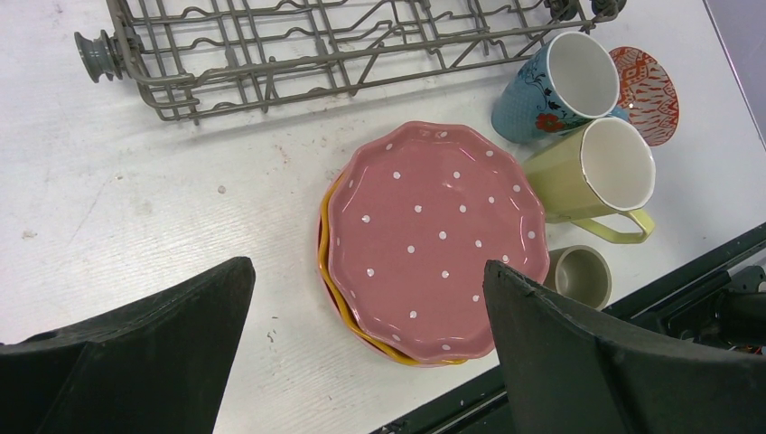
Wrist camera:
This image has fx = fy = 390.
Pushing it away from the image centre, which direction does the blue mug at (544, 89) go: right or left?
Right
For the slowest grab of the dish rack at (219, 56), should the gripper parked at the left or right edge of the picture be used?
Right
Should a stitched panorama frame go on the right or left edge to reveal more space on the side of the gripper opposite the yellow mug at (615, 183)?
Left
Should an alarm that triggers when the blue mug at (544, 89) is left of the gripper in the camera view stay silent?
Yes
